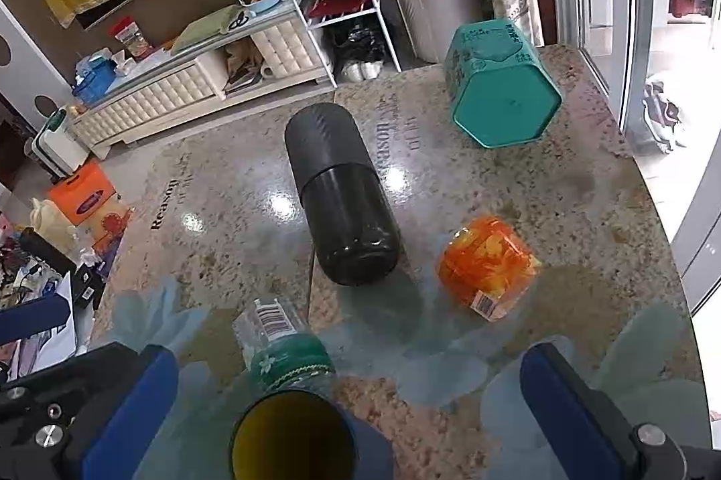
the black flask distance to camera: 33.1 centimetres
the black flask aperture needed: 7.0 centimetres
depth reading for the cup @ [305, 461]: 25.5 centimetres
